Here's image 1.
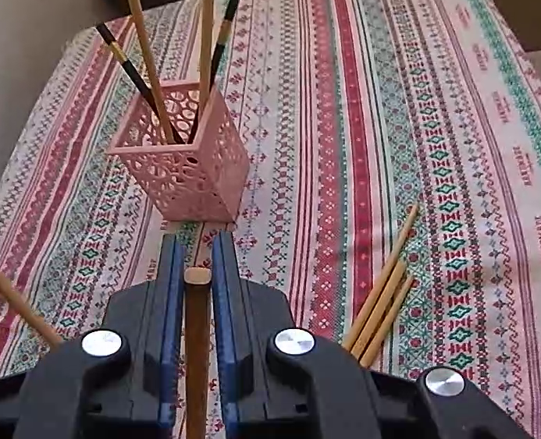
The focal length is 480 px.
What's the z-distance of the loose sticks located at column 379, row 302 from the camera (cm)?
It's about 32.3 cm away.
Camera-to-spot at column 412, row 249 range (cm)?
Somewhere near 34.2 cm.
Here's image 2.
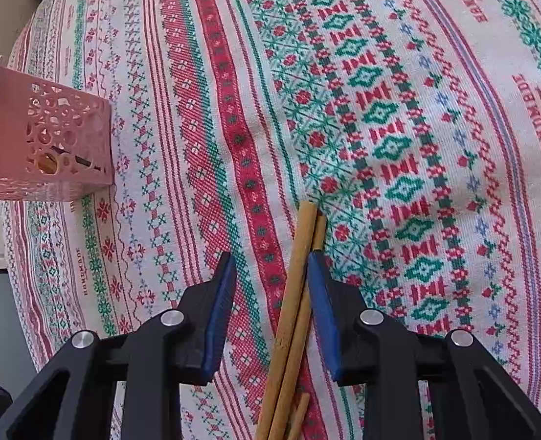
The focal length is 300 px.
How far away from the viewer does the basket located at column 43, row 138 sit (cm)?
About 14.0 cm from the camera.
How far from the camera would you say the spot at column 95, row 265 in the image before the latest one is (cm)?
Approximately 41.7 cm.
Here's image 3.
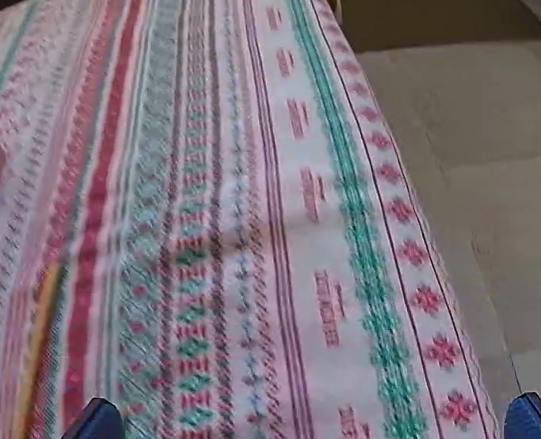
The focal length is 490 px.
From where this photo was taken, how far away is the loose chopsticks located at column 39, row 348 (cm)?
That's 25.0 cm.
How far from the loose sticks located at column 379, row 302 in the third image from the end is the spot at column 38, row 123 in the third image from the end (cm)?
47.5 cm or so.
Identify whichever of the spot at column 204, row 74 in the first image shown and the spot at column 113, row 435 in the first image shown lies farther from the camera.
Farther: the spot at column 204, row 74 in the first image shown
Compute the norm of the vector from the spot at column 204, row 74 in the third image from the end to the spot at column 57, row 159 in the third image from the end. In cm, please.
Around 26.1 cm.
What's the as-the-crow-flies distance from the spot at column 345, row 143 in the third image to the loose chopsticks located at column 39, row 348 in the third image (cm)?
The distance is about 21.9 cm.
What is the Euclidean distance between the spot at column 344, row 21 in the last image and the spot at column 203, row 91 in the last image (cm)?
Estimated: 70.3 cm.
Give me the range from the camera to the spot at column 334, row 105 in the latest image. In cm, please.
The depth is 32.6 cm.
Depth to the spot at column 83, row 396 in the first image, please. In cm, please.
About 6.9 cm from the camera.
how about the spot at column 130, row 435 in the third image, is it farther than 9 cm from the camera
yes
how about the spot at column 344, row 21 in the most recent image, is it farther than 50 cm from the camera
yes
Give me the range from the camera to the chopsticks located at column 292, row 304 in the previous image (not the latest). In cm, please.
About 13.1 cm.
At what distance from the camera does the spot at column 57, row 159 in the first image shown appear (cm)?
Close to 51.2 cm.
